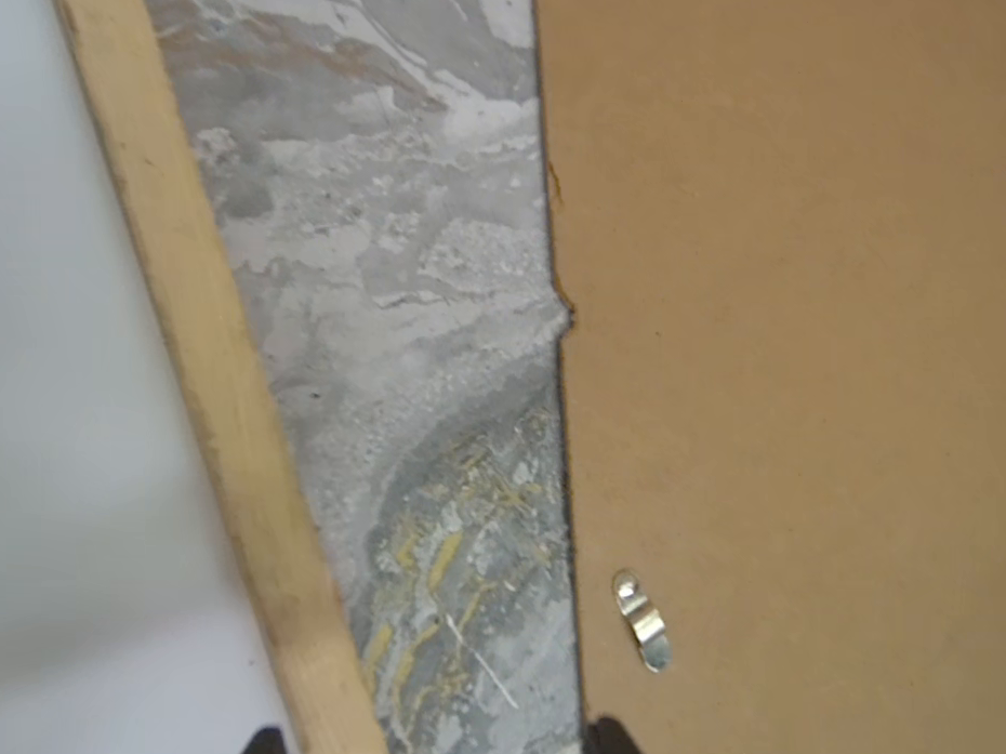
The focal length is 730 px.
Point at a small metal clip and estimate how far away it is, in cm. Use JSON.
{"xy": [633, 602], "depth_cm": 17.7}
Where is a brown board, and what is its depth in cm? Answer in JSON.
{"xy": [922, 444], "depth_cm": 21.6}
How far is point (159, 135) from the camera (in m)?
0.136
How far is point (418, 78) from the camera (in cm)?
17.6
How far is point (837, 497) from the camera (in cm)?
20.3
